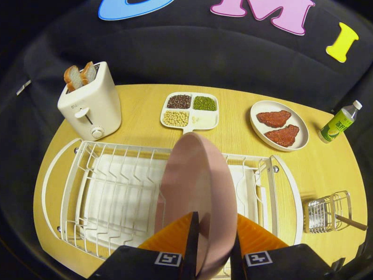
Distance of the white toaster at [91, 104] from camera < 0.4 m?
(a) No
(b) Yes
b

How far does the small green-labelled bottle at [339, 122] lie from the point of view of this shot?
(a) 1.35 m
(b) 0.49 m
(c) 0.30 m
(d) 0.81 m
c

Depth of the wooden table at [328, 165] from the viewer?
(a) 0.85 m
(b) 0.52 m
(c) 0.32 m
c

So is the point at [319, 242] further from the camera than 0.084 m, would you say?
(a) Yes
(b) No
a

Relative to the camera, is the point at [265, 252] farther off than the point at [103, 90]?
(a) No
(b) Yes
a

Depth to the point at [98, 95], please.
(a) 0.27 m
(b) 0.13 m
(c) 0.55 m
a

